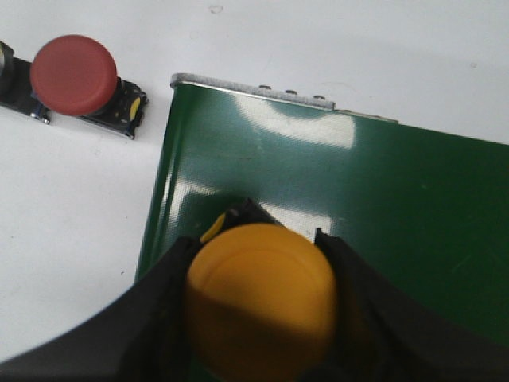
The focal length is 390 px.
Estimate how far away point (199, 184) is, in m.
0.18
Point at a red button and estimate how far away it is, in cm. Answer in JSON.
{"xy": [73, 71], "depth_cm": 17.9}
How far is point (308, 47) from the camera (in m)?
0.27
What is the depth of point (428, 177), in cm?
19.1
